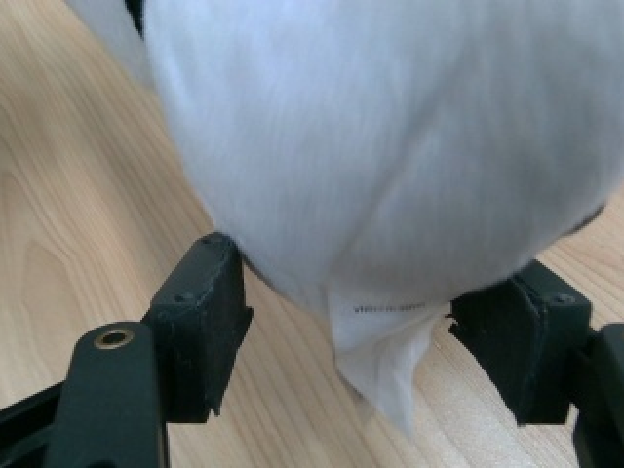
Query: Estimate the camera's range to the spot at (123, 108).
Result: about 26.8 cm
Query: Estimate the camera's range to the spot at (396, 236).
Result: about 6.9 cm
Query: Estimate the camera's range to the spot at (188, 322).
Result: about 6.9 cm
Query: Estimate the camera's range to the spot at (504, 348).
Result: about 7.9 cm
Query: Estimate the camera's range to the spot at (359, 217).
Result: about 6.9 cm
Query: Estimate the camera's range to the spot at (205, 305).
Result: about 7.1 cm
